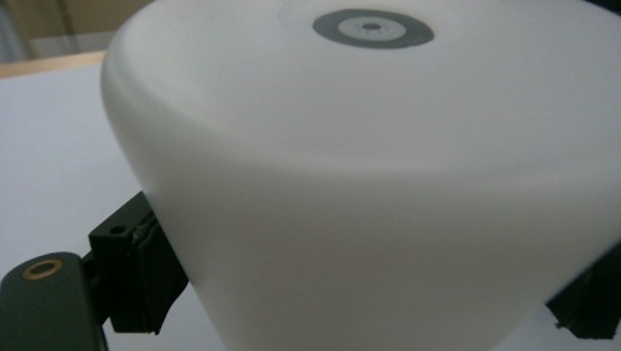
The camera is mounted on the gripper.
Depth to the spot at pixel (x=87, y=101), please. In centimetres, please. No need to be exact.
Roughly 29 cm.
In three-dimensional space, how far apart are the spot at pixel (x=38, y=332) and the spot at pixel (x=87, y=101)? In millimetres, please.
Roughly 307 mm.
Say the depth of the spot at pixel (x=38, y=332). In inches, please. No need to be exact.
Roughly 2 in.
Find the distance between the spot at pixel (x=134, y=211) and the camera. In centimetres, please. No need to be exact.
Roughly 7 cm.
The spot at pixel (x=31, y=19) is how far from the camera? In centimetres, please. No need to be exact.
Roughly 120 cm.
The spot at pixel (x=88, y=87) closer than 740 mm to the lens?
Yes.
